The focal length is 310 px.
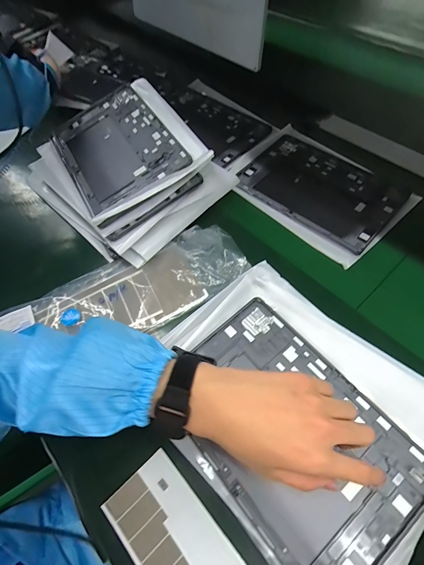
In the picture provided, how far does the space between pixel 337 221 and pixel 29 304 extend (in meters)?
0.478

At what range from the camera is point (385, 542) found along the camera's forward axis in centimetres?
27.5

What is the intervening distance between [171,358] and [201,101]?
0.633 metres

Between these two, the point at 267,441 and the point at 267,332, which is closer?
the point at 267,441

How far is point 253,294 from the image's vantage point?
40.3 centimetres

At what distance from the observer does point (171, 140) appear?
1.604 ft

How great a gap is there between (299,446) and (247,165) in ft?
1.560

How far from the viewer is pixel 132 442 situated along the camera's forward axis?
13.63 inches

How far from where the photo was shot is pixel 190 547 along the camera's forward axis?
307 mm

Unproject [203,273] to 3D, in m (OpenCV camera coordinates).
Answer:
(-0.013, -0.013, 0.447)

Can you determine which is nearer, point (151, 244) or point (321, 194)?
point (151, 244)

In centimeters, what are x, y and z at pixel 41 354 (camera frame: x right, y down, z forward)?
(-14.1, 5.9, 25.6)

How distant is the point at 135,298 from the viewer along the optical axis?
0.434 m

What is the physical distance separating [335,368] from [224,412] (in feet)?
0.572

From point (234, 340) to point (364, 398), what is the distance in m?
0.153

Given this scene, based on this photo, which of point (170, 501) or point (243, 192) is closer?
point (170, 501)

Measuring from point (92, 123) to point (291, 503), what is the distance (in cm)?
62.5

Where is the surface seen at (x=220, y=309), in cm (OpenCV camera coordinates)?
(1.1, 3.5, 39.2)

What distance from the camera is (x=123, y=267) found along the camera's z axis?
479mm

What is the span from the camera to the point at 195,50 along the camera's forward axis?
771mm

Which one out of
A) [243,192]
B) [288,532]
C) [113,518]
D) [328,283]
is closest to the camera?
[288,532]

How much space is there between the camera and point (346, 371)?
1.124 feet

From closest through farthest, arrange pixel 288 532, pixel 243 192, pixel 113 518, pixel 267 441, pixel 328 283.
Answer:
pixel 267 441 < pixel 288 532 < pixel 113 518 < pixel 328 283 < pixel 243 192
